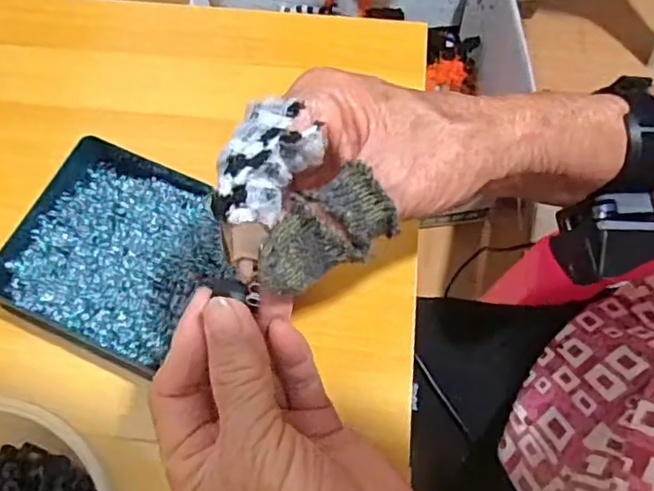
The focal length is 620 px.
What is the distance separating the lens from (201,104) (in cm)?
40.9

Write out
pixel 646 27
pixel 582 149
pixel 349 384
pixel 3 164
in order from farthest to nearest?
1. pixel 646 27
2. pixel 3 164
3. pixel 349 384
4. pixel 582 149

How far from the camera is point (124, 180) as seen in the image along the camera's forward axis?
0.365 m

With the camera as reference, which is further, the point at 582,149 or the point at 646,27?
the point at 646,27

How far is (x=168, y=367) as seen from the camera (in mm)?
245

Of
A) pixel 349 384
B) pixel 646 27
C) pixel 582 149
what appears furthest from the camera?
pixel 646 27

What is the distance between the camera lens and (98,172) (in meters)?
0.368

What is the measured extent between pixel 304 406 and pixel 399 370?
9.1 cm

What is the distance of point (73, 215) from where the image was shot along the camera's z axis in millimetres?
358

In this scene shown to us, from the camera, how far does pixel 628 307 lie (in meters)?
0.397

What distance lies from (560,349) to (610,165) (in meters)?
0.145

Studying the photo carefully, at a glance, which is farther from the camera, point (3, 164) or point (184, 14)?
point (184, 14)

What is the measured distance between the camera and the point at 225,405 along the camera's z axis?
0.222 meters

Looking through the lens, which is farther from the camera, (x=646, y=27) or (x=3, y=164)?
(x=646, y=27)

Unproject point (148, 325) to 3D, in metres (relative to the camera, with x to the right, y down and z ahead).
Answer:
(-0.096, 0.043, 0.334)

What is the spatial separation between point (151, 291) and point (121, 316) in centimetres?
2.0

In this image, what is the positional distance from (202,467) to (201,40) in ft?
0.994

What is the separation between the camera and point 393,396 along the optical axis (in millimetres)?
335

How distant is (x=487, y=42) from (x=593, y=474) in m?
0.620

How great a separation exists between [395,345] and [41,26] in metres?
0.332

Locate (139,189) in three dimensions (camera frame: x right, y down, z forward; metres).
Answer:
(-0.109, -0.033, 0.362)

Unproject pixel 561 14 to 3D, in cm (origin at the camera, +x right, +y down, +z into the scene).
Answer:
(42.4, -41.6, 111.8)

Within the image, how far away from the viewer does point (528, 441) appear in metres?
0.362
